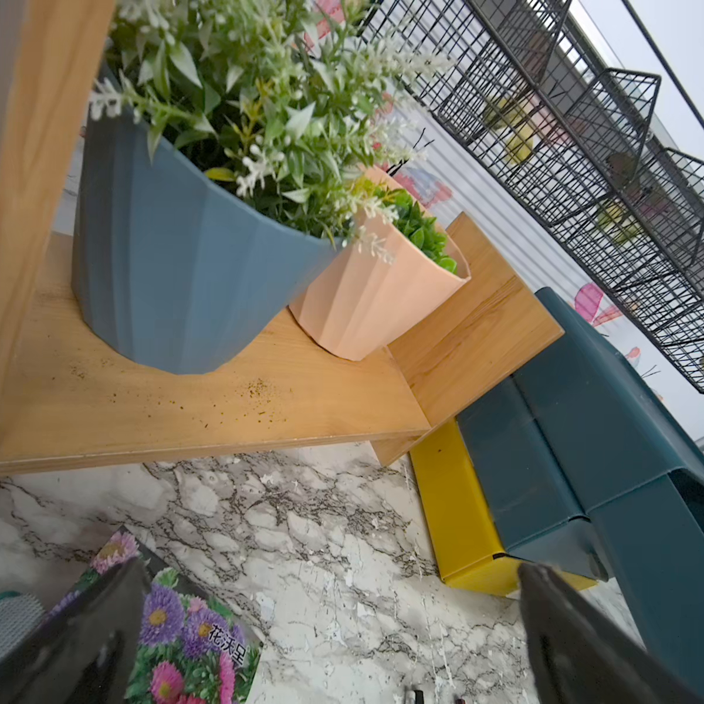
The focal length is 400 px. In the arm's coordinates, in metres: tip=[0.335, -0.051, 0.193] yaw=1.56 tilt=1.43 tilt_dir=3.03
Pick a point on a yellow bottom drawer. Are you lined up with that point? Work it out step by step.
Yellow bottom drawer: pixel (454, 507)
Spot straight below the gripper: below the picture
Error right in the picture ≈ 0.249 m
Error up in the picture ≈ 0.187 m
Picture right, in the arm's axes = (cos(yaw), sin(yaw)) = (cos(1.56), sin(1.56)) = (0.011, 1.000)
Picture up, in the arm's axes = (-sin(yaw), cos(yaw)) = (-1.000, 0.011)
Move = error right * picture right + error up * picture up = 0.249 * (0.011, 1.000) + 0.187 * (-1.000, 0.011) = (-0.184, 0.251) m
Goal = tip + move = (0.335, -0.051) + (-0.184, 0.251) = (0.151, 0.200) m
Distance to move = sqrt((-0.184)^2 + 0.251^2) = 0.311 m
Lined up (within 0.02 m)? 0.311 >= 0.02, so no
